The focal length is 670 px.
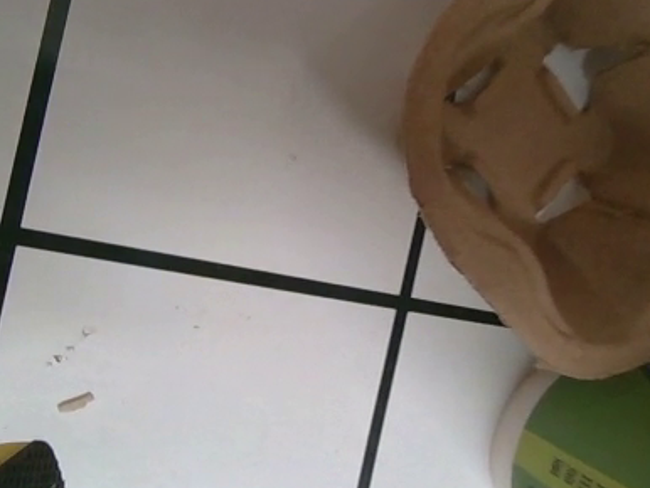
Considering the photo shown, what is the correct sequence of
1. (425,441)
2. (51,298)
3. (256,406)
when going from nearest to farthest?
(51,298) < (256,406) < (425,441)

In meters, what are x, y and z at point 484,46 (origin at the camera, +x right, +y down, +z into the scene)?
(0.035, -0.043, 0.141)

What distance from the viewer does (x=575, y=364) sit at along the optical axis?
0.15 m

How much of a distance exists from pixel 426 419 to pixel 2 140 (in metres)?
0.13

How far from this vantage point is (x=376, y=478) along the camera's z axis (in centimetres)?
18.8

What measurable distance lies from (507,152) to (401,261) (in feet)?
0.15

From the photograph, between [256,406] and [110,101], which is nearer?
[110,101]

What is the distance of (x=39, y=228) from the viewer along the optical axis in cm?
15.0

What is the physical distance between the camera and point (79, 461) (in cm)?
15.8

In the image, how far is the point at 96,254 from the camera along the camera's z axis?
15.5cm

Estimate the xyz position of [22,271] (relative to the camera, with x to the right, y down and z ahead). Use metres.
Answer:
(-0.065, 0.006, 0.149)

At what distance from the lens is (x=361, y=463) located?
186 millimetres

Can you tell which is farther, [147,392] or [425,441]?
[425,441]

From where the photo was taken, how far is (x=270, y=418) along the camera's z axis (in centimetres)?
17.4

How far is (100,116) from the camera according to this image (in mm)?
152

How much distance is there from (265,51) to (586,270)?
105 mm

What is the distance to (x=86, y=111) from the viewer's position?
151mm

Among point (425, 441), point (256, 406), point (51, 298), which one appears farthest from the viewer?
point (425, 441)

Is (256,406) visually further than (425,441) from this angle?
No

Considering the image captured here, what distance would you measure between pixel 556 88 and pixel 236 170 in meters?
0.10

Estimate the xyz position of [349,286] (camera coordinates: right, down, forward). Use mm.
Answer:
(7, 11, 179)

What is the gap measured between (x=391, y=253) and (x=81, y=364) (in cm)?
8.2
